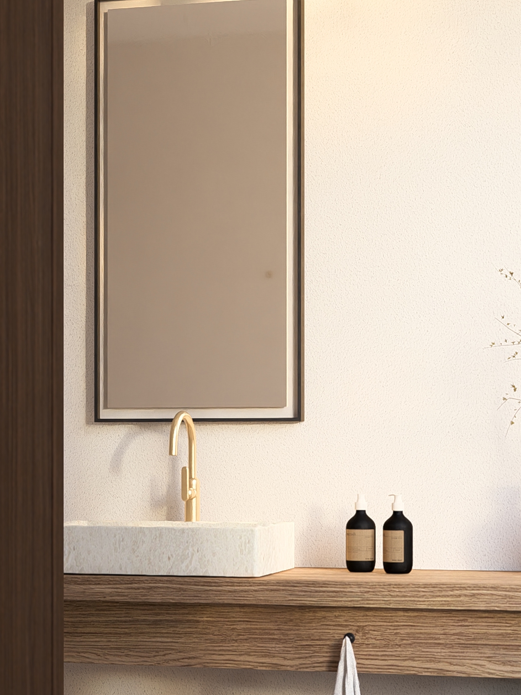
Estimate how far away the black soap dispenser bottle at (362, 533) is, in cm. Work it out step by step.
Edges: (360, 494), (360, 572)
Real size: about 18.4 cm
Size in the image = 572 - 494 = 78 px
Focal length: about 1240 px
Distance = focal length * real size / size in the image = 1240 * 18.4 / 78 = 292.5 cm
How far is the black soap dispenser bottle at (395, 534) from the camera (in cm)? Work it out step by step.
Edges: (397, 494), (397, 573)
Real size: about 18.5 cm
Size in the image = 573 - 494 = 79 px
Distance = focal length * real size / size in the image = 1240 * 18.5 / 79 = 290.4 cm
